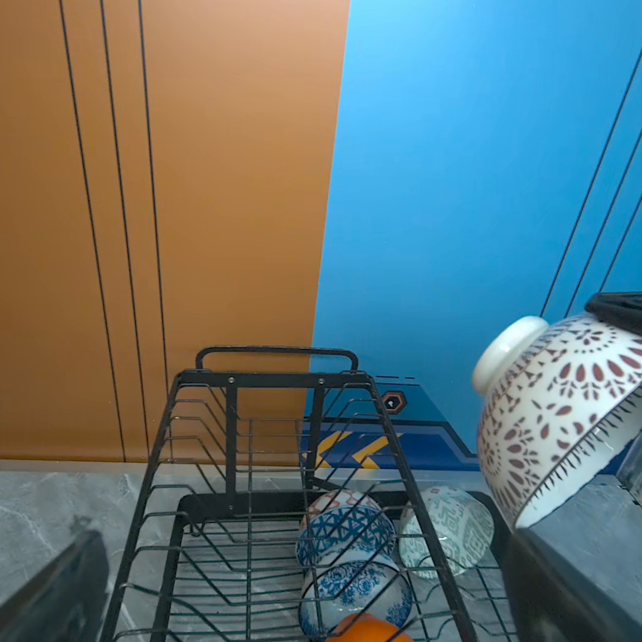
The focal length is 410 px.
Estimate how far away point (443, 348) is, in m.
0.597
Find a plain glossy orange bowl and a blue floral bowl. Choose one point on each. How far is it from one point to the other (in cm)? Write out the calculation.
Plain glossy orange bowl: pixel (366, 634), depth ≈ 35.6 cm
Blue floral bowl: pixel (349, 528), depth ≈ 43.8 cm
Gap across the image ≈ 4.8 cm
Depth gap = 43.8 − 35.6 = 8.2 cm
Straight-line distance = √(gap across the image² + depth gap²) = √(4.8² + 8.2²) = 9.5 cm
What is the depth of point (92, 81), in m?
0.420
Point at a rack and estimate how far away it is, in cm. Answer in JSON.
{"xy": [208, 589], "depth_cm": 48.0}
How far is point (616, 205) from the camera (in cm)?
51.7
